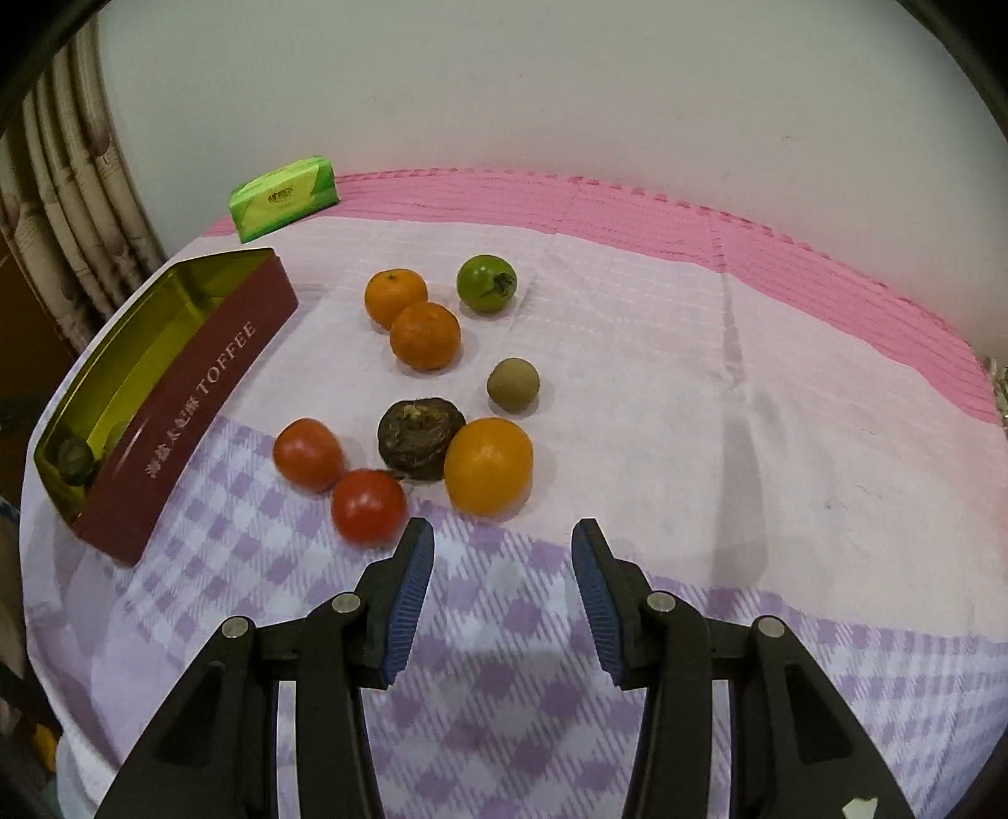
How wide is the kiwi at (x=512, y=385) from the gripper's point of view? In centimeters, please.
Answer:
2.5 centimeters.
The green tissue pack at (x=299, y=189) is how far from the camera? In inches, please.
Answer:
13.7 inches.
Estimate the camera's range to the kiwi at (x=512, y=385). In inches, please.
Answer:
7.0 inches.
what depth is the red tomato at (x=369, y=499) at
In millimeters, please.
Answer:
140 millimeters.
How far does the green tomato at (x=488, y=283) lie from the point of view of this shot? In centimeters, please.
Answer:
21.6 centimeters.
